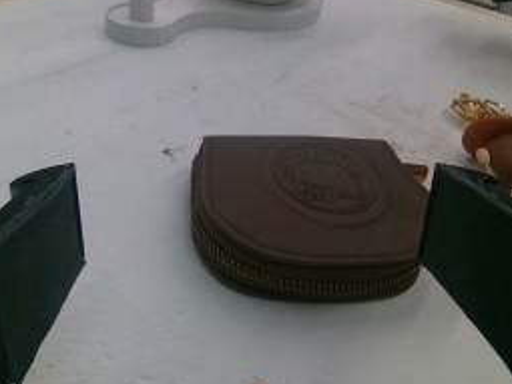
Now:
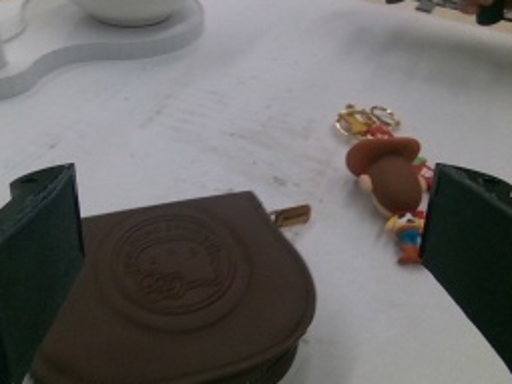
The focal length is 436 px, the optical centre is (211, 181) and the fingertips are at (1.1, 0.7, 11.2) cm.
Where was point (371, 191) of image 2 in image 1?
[488, 162]
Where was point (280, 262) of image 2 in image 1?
[412, 196]
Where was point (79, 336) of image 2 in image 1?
[251, 212]
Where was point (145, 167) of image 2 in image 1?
[277, 116]
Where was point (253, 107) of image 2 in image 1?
[370, 85]
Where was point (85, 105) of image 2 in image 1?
[218, 62]
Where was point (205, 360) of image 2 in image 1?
[355, 250]
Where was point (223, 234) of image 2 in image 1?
[364, 166]
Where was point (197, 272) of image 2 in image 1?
[344, 188]
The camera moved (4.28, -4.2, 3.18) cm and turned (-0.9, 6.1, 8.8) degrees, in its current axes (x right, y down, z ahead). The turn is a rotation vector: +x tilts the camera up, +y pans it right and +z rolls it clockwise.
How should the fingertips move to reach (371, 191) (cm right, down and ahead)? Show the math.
In image 1: (488, 162)
Lens distortion: small
Without the rotation = (488, 162) rotated by (0.9, -6.1, -8.8) degrees = (421, 120)
Parallax in y = 120 - 191 = -71 px
Pixels from centre = 120 - 181 = -61 px
Depth = (focal length × move down - pixels from centre × move ahead) / parallax = (436 × (-4.2) - (-61) × 3.18) / (-71) = (-1831.2 - (-193.98)) / (-71) = -1637.22 / (-71) = 23.1 cm
Right of the camera = (x - centre x) × depth / focal length = (371 - 211) × 23.1 / 436 = 8.5 cm
Down from the camera = (y - centre y) × depth / focal length = (191 - 181) × 23.1 / 436 = 0.5 cm
Offset = (right, down, depth) - fingertips = (8.5, 0.5, 23.1) - (1.1, 0.7, 11.2) = (7.4, -0.2, 11.9) cm
Is that point where the fingertips would close? no
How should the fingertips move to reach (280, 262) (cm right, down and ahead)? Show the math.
In image 1: (412, 196)
Lens distortion: small
Without the rotation = (412, 196) rotated by (0.9, -6.1, -8.8) degrees = (358, 163)
Parallax in y = 163 - 262 = -99 px
Pixels from centre = 163 - 181 = -18 px
Depth = (focal length × move down - pixels from centre × move ahead) / parallax = (436 × (-4.2) - (-18) × 3.18) / (-99) = (-1831.2 - (-57.24)) / (-99) = -1773.96 / (-99) = 17.9 cm
Right of the camera = (x - centre x) × depth / focal length = (280 - 211) × 17.9 / 436 = 2.8 cm
Down from the camera = (y - centre y) × depth / focal length = (262 - 181) × 17.9 / 436 = 3.3 cm
Offset = (right, down, depth) - fingertips = (2.8, 3.3, 17.9) - (1.1, 0.7, 11.2) = (1.7, 2.6, 6.7) cm
Is that point where the fingertips would close? no
